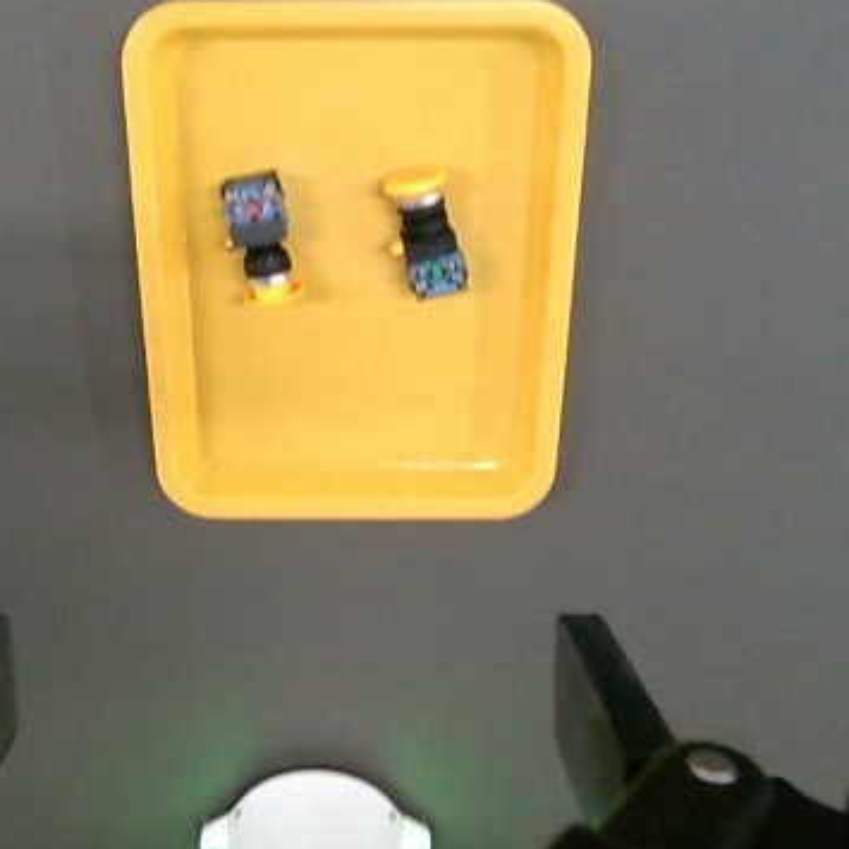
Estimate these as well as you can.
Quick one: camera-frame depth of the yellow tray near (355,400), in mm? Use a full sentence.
Measured from the camera, the yellow tray near (355,400) is 625 mm away.
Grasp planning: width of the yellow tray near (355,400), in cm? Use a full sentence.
The real-world width of the yellow tray near (355,400) is close to 26.2 cm.
